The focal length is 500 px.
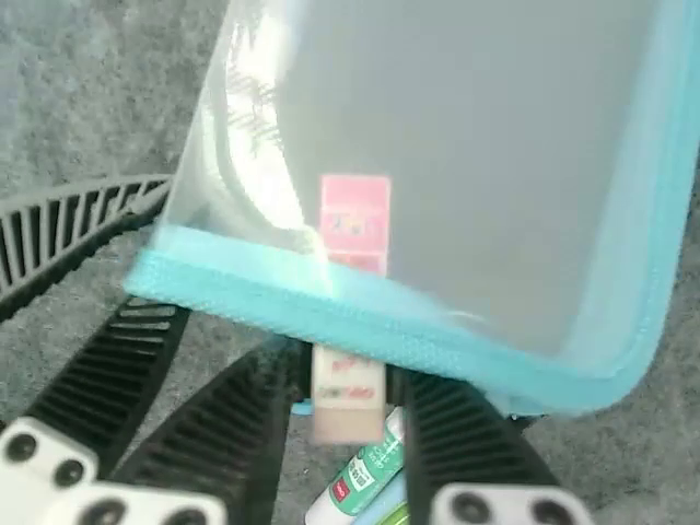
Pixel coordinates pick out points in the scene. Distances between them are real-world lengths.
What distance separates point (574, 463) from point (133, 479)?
0.236 meters

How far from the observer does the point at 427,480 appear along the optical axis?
83mm

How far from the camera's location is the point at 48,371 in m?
0.238

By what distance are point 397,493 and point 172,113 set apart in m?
0.209

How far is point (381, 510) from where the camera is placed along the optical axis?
0.249 m

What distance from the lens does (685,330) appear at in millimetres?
227

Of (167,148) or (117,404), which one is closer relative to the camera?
(117,404)

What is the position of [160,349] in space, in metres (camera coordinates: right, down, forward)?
(-0.050, 0.025, 0.135)

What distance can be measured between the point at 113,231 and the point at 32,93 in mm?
102

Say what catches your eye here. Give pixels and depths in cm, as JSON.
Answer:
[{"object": "eraser", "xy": [348, 396], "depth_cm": 11.7}]

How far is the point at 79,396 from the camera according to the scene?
0.382 ft

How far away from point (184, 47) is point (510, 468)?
0.212 meters

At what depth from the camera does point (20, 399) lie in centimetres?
24.3

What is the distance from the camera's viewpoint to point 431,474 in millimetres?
84

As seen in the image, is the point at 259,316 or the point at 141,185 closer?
the point at 259,316

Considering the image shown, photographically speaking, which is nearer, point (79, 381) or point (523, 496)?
point (523, 496)

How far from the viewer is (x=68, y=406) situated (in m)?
0.114

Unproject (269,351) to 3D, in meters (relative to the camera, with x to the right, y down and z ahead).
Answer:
(-0.018, 0.022, 0.118)
